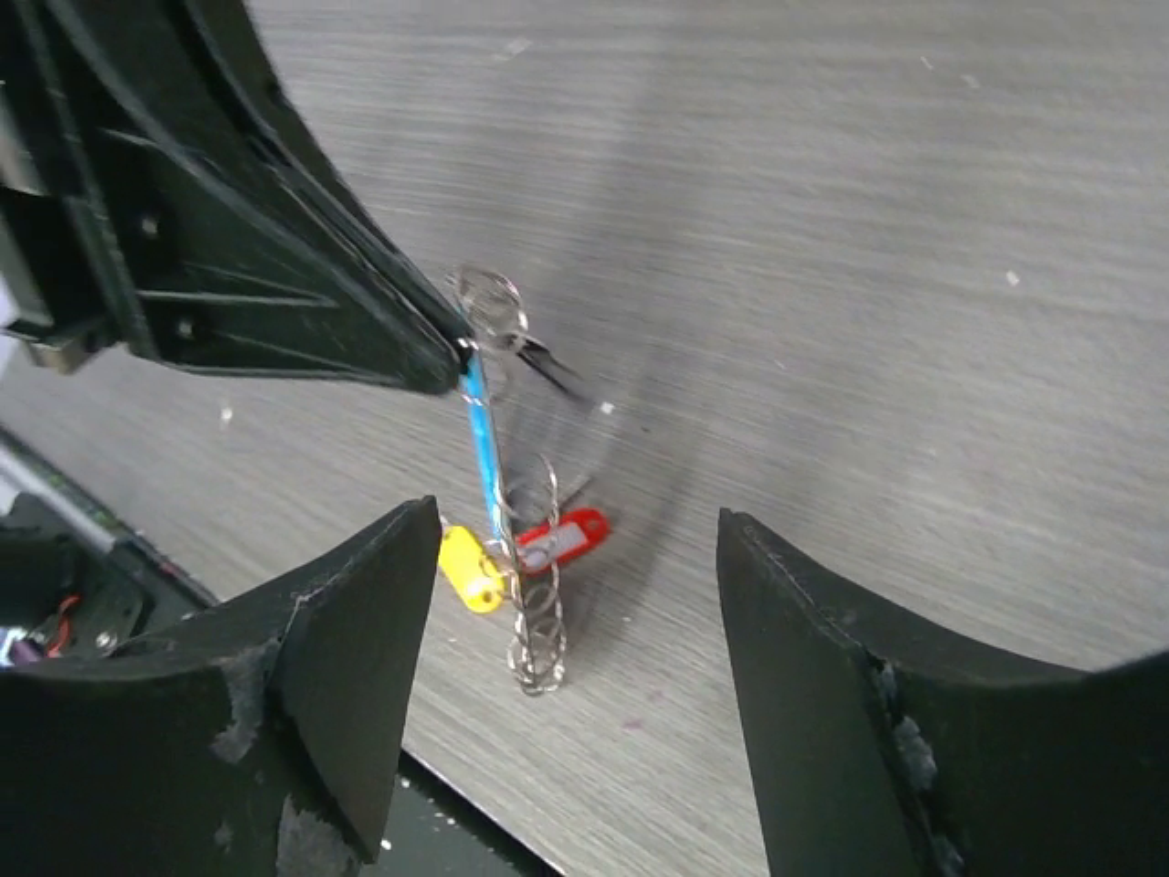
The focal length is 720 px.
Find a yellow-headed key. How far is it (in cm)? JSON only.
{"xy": [468, 567], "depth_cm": 34.2}
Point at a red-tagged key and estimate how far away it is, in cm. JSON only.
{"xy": [581, 528], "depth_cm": 32.2}
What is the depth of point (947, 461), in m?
0.264
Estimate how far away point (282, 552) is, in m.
0.410
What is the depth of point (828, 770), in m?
0.082
